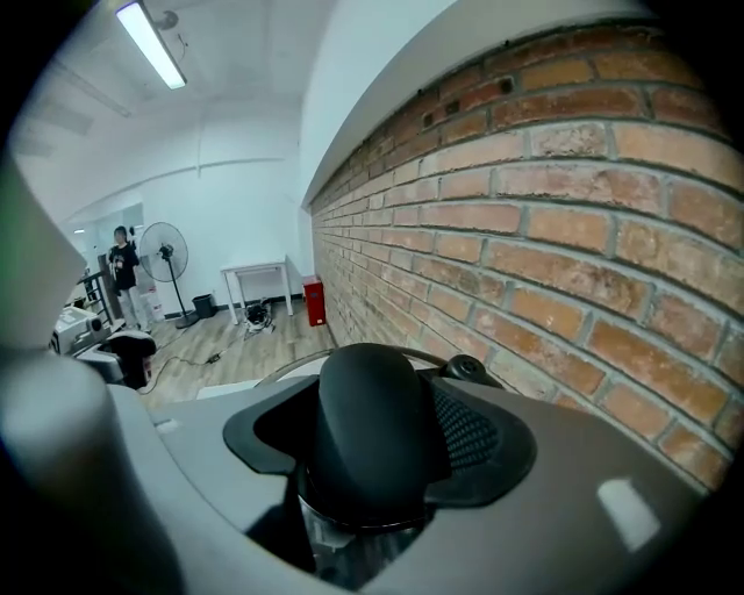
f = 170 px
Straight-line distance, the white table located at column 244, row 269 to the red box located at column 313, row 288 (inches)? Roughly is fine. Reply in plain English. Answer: Roughly 38 inches in a straight line.
